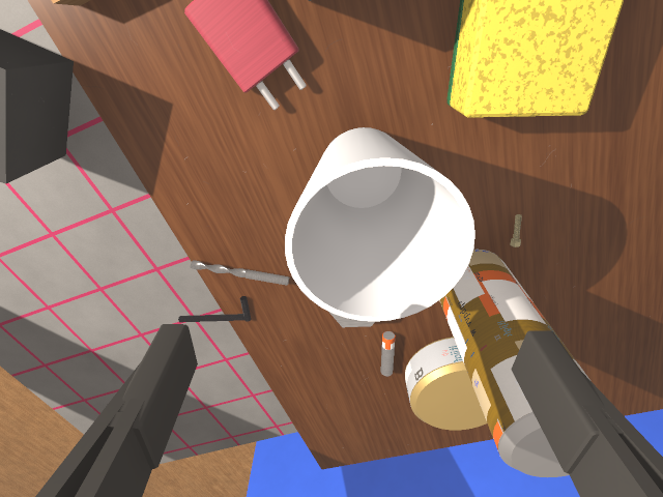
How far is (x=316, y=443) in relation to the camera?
0.391m

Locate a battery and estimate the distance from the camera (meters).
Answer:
(387,353), 0.306 meters

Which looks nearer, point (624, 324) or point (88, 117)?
point (88, 117)

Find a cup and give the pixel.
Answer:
[377, 231]

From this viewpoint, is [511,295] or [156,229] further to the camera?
[156,229]

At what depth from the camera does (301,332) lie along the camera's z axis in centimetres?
30.9

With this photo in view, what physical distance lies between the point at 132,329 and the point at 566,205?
0.346m

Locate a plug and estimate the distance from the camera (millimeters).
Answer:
(246, 40), 187 millimeters

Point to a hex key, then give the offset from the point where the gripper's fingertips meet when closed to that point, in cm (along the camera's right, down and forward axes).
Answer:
[221,317], offset (-9.6, 2.6, 18.8)

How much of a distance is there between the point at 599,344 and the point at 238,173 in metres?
0.327

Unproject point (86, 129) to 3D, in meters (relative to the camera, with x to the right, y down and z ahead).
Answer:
(-0.150, -0.072, 0.224)

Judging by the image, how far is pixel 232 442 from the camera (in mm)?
391

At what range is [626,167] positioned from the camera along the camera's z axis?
234mm

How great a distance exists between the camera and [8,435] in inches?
76.14

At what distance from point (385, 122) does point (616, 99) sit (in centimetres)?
13.4

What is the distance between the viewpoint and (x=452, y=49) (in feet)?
0.658

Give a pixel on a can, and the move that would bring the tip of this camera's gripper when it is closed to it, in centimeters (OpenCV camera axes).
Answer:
(490, 353), offset (7.5, 2.6, 8.3)

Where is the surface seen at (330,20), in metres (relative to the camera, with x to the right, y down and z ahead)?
(0.000, -0.121, 0.194)

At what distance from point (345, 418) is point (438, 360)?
0.134 metres

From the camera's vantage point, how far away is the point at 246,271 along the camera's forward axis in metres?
0.271

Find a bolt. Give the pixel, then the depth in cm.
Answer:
(515, 238), 25.6 cm

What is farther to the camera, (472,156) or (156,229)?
(156,229)

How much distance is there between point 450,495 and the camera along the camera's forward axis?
520 mm
